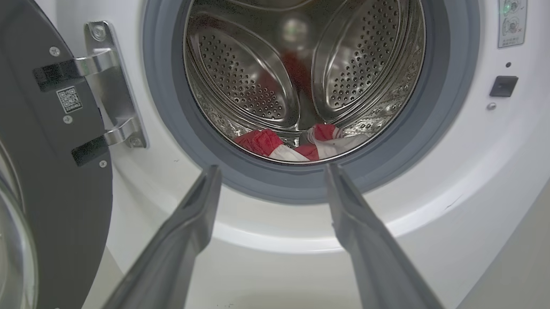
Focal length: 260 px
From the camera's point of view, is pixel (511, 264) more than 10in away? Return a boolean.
True

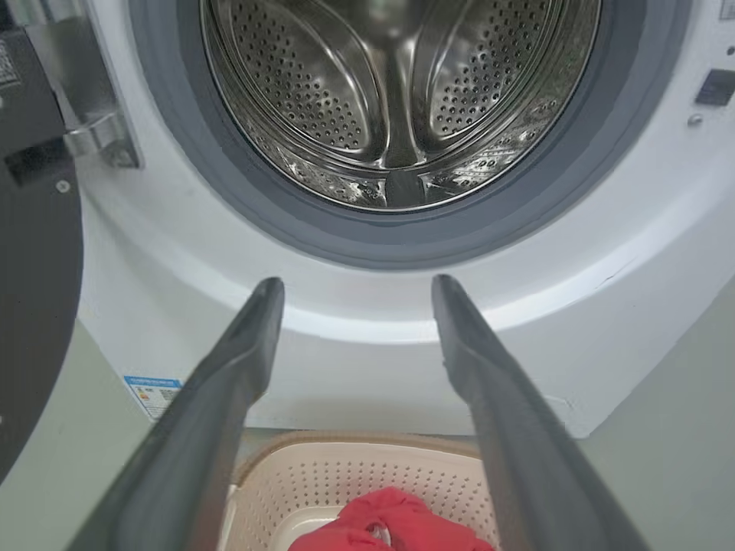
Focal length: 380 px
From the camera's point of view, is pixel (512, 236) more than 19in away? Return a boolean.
False

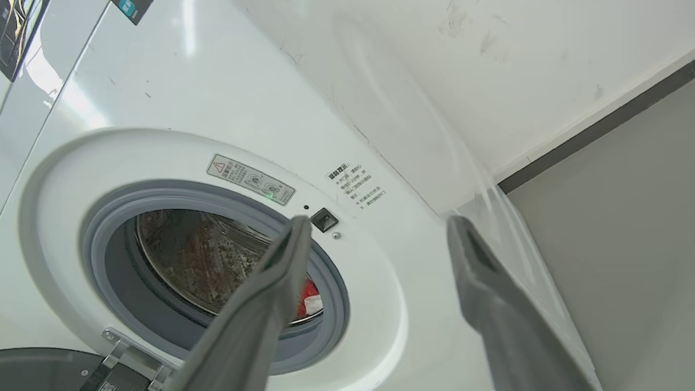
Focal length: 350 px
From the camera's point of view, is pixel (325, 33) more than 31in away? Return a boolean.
False

